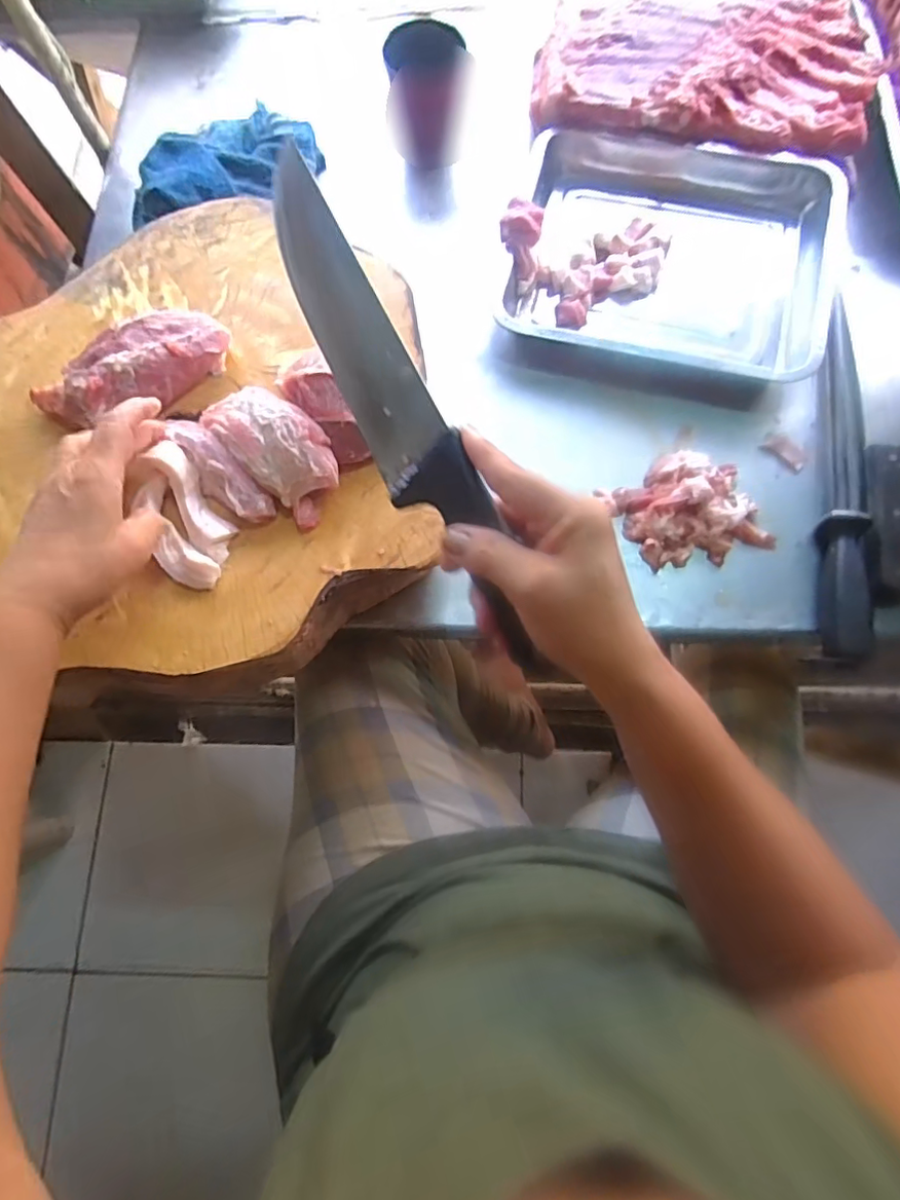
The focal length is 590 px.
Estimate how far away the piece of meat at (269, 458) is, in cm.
42.7
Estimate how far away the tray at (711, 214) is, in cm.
59.1
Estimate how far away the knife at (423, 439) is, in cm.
33.3
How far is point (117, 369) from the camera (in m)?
0.429
